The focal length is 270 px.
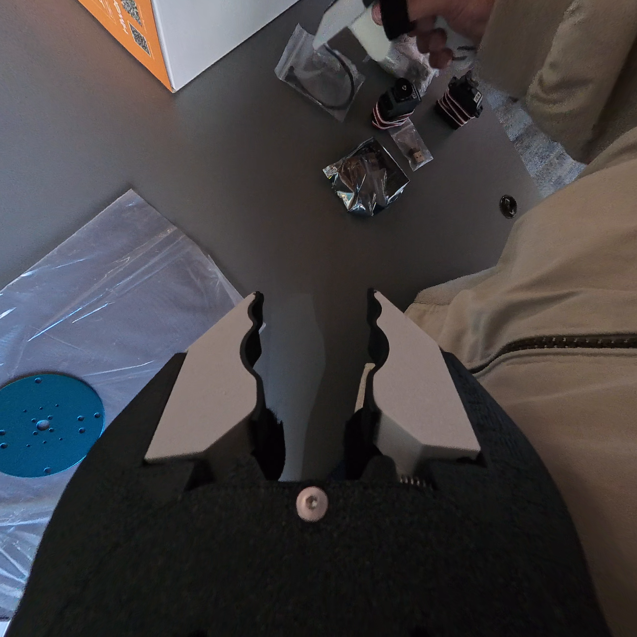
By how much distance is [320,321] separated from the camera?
294mm

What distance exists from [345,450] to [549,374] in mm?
211

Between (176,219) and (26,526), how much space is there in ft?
0.898

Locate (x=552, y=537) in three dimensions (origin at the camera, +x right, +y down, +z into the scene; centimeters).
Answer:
(4.3, 4.0, 4.9)

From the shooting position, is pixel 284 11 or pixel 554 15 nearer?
pixel 554 15

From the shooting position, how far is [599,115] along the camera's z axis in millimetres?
245

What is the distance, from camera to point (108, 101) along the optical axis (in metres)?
0.238

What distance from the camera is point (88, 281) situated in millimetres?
227

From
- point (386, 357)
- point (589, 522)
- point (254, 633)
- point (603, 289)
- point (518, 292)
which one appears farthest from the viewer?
point (518, 292)

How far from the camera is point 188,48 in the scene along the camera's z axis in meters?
0.232

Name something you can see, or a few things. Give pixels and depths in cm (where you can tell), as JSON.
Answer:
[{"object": "silver foil bag", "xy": [365, 179], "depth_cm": 28.4}, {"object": "dark grey table", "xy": [241, 155], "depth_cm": 27.4}, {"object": "beige jacket", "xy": [517, 344], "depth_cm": 17.7}, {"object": "large clear plastic sheet", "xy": [113, 275]}]

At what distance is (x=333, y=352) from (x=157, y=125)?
10.96 inches

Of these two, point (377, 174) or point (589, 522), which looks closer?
point (589, 522)

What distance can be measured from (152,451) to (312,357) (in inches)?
9.03

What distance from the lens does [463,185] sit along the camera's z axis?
36.8 cm

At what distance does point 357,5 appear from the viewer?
0.784 ft

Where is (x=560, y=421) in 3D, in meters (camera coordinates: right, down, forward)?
(0.124, 0.053, 0.137)

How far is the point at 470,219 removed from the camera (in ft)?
1.216
